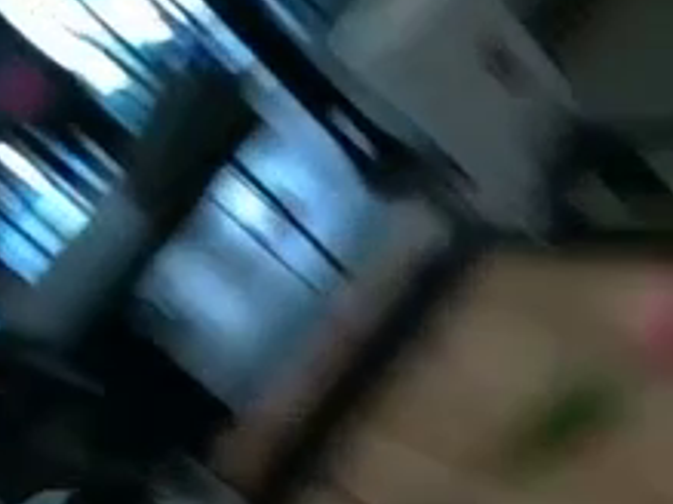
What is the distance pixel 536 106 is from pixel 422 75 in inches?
13.84

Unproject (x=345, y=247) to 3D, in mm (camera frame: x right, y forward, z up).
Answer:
(28, 3495, 9)

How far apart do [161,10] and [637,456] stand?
409.5cm

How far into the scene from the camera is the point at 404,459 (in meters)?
0.691

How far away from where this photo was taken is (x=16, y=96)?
1172 mm

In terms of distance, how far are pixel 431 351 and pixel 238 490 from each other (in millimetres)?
195

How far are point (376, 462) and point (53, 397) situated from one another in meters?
0.322

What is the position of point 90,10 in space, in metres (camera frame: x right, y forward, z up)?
(-1.042, 4.315, 1.008)

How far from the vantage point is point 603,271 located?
2.222 ft

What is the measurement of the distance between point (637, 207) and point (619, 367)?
5.50 inches

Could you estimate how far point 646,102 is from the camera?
270.6 cm

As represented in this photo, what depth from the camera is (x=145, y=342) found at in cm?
112.2

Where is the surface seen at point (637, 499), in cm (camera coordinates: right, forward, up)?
(15.5, 50.8, -12.8)

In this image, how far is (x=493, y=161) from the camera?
2.828m

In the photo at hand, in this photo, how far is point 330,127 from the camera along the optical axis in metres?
3.743

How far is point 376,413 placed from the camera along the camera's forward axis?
762mm

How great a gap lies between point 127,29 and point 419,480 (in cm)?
398.6

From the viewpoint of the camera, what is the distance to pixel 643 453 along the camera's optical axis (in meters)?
0.528
